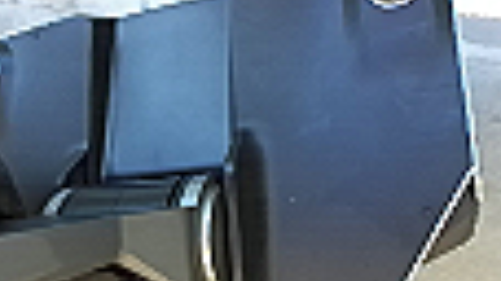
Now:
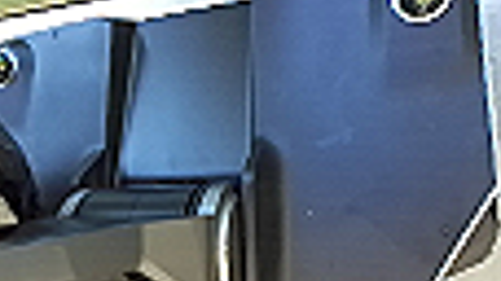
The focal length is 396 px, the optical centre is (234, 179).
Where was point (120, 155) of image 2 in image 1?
[105, 153]
